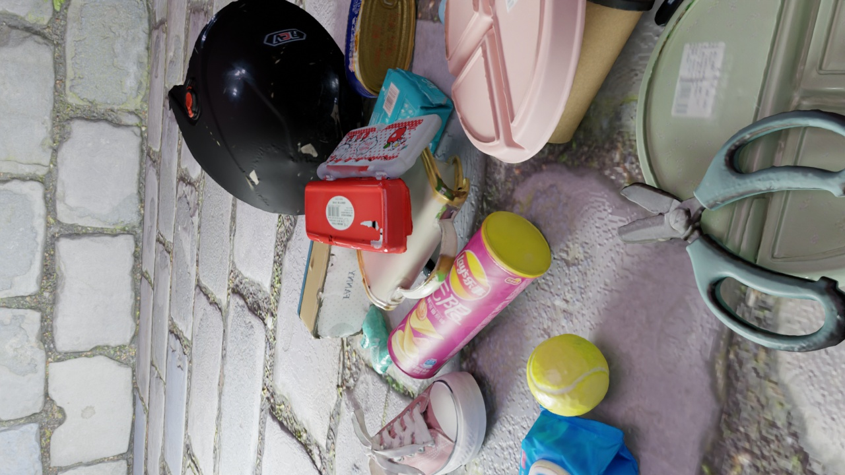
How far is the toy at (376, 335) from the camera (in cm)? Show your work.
Edge pixels: (371, 305), (378, 373)
True size across the view ≈ 9.0 cm
Apparent size = √((378 − 371)² + (373 − 305)²) = 68 px
Focal length ≈ 610 px
Depth = focal length × true size / apparent size = 610 × 9.0 / 68 = 80.7 cm
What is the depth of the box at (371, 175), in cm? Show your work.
Edge pixels: (397, 120), (397, 254)
True size across the view ≈ 14.5 cm
Apparent size = 254 − 120 = 134 px
Depth = focal length × true size / apparent size = 610 × 14.5 / 134 = 66.0 cm
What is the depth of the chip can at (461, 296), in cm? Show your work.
Edge pixels: (395, 365), (534, 225)
True size across the view ≈ 19.8 cm
Apparent size = √((534 − 395)² + (365 − 225)²) = 197 px
Depth = focal length × true size / apparent size = 610 × 19.8 / 197 = 61.3 cm
